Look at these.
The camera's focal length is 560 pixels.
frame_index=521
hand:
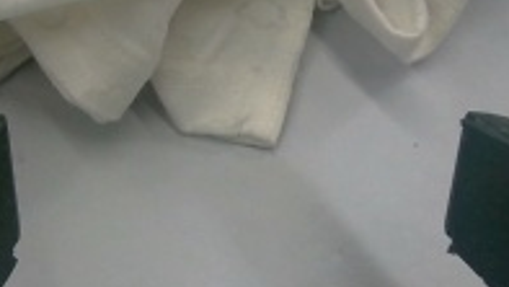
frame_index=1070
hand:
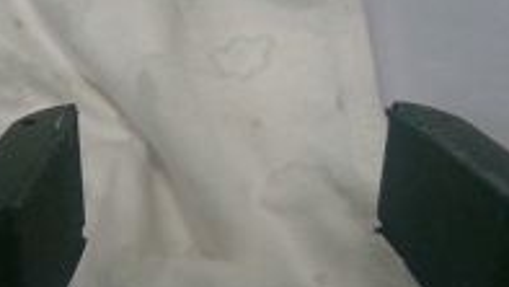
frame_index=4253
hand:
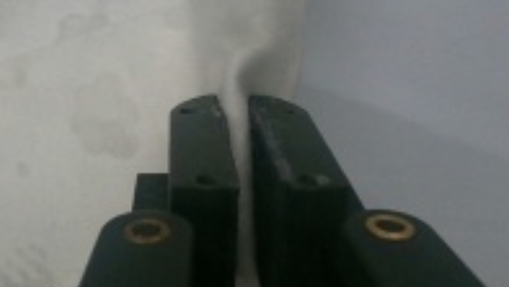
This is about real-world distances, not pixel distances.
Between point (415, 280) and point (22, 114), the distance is 88 mm.
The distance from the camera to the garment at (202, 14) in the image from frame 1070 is 152 mm.
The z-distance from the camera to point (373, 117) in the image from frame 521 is 166 mm.
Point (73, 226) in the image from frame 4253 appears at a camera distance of 98 mm.
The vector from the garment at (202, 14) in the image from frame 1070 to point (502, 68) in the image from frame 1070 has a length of 74 mm.
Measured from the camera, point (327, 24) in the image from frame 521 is 188 mm away.
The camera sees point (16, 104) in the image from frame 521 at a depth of 199 mm.
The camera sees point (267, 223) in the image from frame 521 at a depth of 156 mm.
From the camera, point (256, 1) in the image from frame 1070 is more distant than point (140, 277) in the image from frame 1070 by 50 mm.
